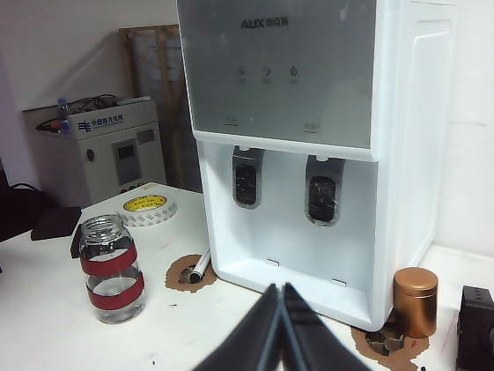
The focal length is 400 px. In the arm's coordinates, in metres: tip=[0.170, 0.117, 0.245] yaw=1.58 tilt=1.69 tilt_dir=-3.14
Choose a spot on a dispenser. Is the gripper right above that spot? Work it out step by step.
Dispenser: at (312, 136)
Going straight down, the gripper lands: below the picture
Offset right in the picture ~ 0.041 m
Offset up in the picture ~ 0.311 m
Picture right, in the arm's axes = (cos(yaw), sin(yaw)) = (cos(1.58), sin(1.58)) = (-0.009, 1.000)
Picture up, in the arm's axes = (-sin(yaw), cos(yaw)) = (-1.000, -0.009)
Move = offset right * picture right + offset up * picture up = 0.041 * (-0.009, 1.000) + 0.311 * (-1.000, -0.009) = (-0.311, 0.038) m
Target = tip + move = (0.170, 0.117) + (-0.311, 0.038) = (-0.141, 0.155) m
Distance to move = sqrt((-0.311)**2 + 0.038**2) = 0.313 m
Lined up (within 0.02 m)? 0.313 >= 0.02, so no
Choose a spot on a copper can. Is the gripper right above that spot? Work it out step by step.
Copper can: at (415, 302)
Going straight down, the gripper lands: below the picture
Offset right in the picture ~ 0.154 m
Offset up in the picture ~ 0.281 m
Picture right, in the arm's axes = (cos(yaw), sin(yaw)) = (cos(1.58), sin(1.58)) = (-0.009, 1.000)
Picture up, in the arm's axes = (-sin(yaw), cos(yaw)) = (-1.000, -0.009)
Move = offset right * picture right + offset up * picture up = 0.154 * (-0.009, 1.000) + 0.281 * (-1.000, -0.009) = (-0.282, 0.151) m
Target = tip + move = (0.170, 0.117) + (-0.282, 0.151) = (-0.112, 0.268) m
Distance to move = sqrt((-0.282)**2 + 0.151**2) = 0.320 m
Lined up (within 0.02 m)? 0.320 >= 0.02, so no
